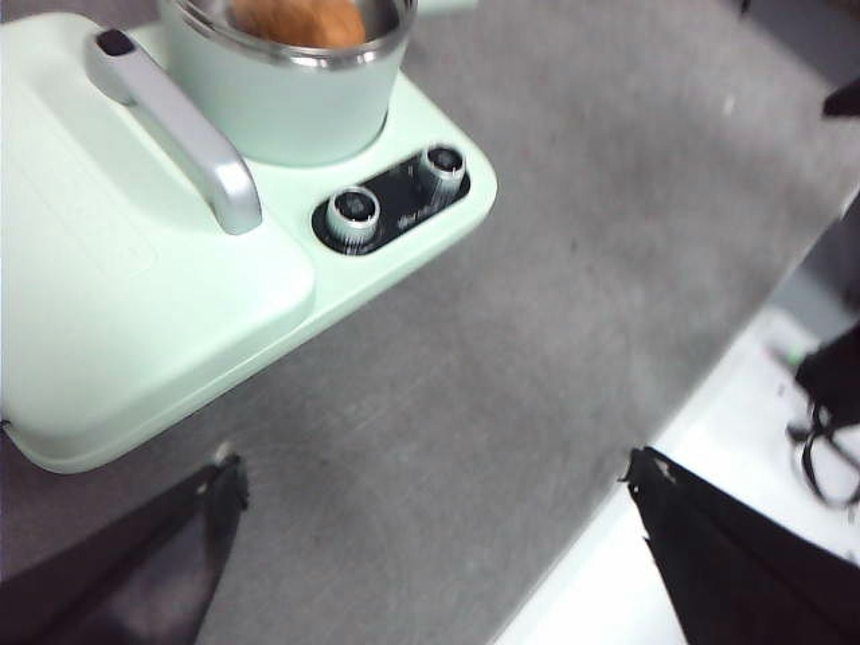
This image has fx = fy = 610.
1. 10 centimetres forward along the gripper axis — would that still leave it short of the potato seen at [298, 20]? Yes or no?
Yes
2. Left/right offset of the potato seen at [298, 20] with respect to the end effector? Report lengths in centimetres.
left: 8.9
